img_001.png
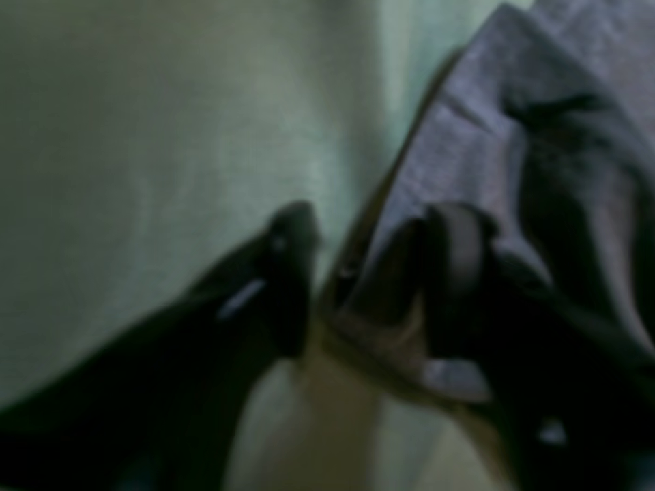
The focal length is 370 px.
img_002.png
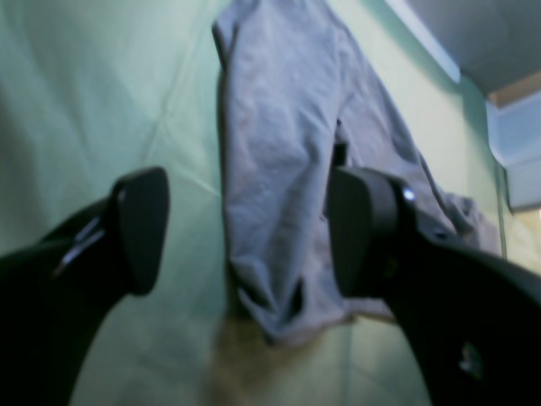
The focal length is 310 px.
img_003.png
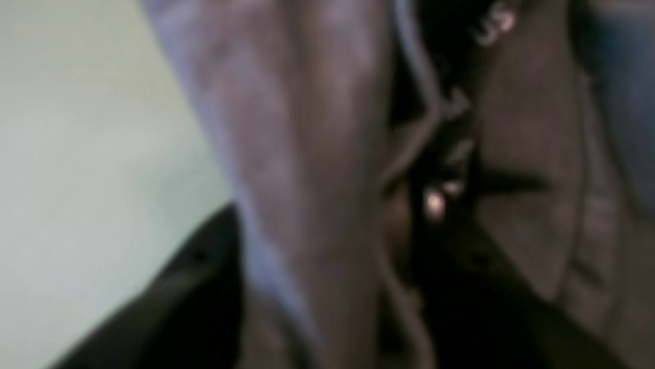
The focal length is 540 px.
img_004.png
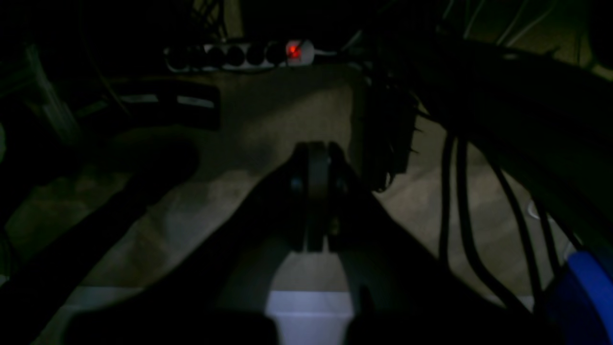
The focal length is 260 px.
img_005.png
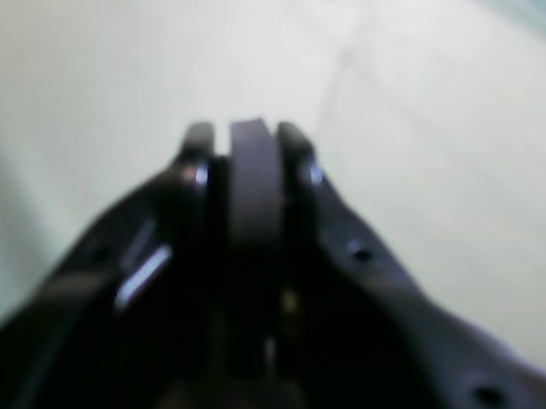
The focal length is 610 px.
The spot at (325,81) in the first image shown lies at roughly 11.9 cm from the camera.
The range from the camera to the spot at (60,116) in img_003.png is 16.6 cm.
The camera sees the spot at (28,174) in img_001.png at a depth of 10.0 cm.
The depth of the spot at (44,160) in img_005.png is 28.3 cm.
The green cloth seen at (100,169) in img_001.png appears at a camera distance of 10.4 cm.
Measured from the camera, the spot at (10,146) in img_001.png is 10.0 cm away.
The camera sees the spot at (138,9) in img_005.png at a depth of 35.1 cm.
